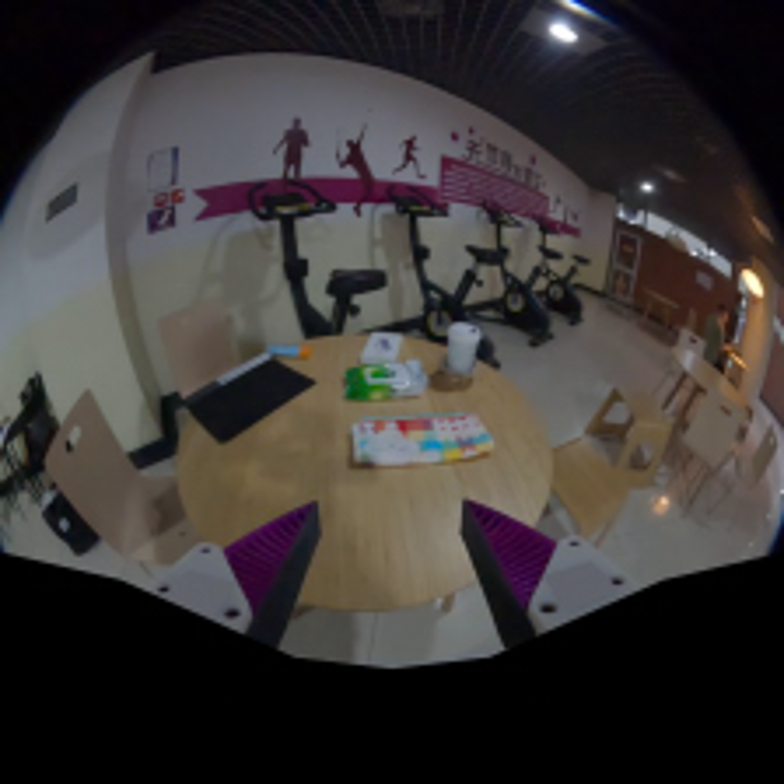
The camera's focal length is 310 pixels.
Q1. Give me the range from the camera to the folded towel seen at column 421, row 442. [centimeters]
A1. 63.1 centimeters.

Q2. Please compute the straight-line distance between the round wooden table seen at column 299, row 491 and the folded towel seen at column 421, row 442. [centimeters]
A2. 26.7 centimeters.

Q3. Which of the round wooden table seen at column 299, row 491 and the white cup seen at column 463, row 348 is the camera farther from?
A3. The white cup.

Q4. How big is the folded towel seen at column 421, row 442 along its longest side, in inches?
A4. 11.8 inches.

